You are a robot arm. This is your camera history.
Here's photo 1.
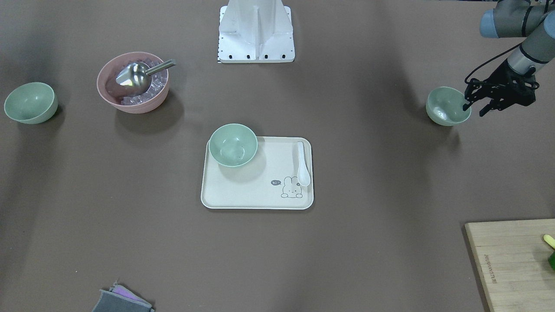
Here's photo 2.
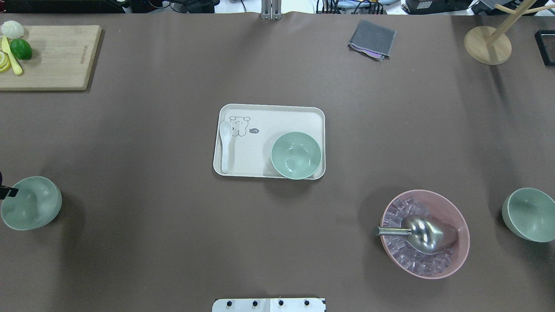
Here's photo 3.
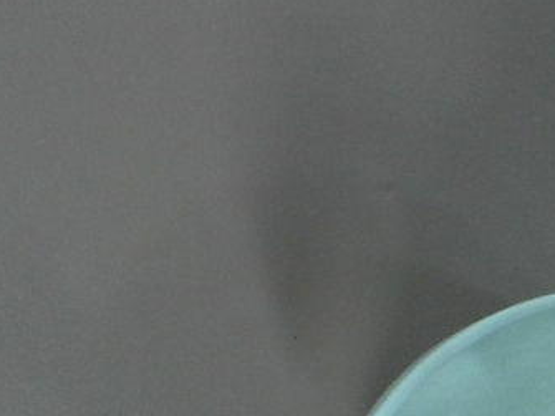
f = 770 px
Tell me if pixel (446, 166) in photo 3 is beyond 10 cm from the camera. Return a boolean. True
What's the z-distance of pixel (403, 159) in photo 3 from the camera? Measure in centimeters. Roughly 22.6 cm.
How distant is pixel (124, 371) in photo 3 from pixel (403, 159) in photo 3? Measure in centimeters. Roughly 10.0 cm.
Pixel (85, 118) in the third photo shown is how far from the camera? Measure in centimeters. Roughly 22.0 cm.
